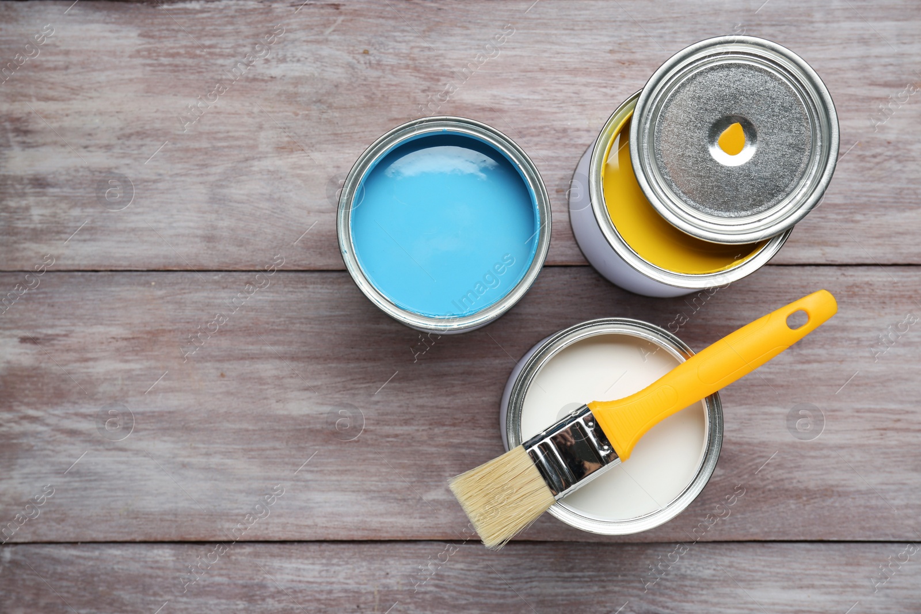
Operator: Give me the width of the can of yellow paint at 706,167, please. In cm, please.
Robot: 9.5 cm
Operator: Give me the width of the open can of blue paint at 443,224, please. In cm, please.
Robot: 10.3 cm
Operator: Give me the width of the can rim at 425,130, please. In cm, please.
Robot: 10.4 cm
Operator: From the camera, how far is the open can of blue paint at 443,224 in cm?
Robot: 35.6 cm
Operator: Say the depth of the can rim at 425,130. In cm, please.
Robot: 35.8 cm
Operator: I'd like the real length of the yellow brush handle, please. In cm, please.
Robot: 12.3 cm
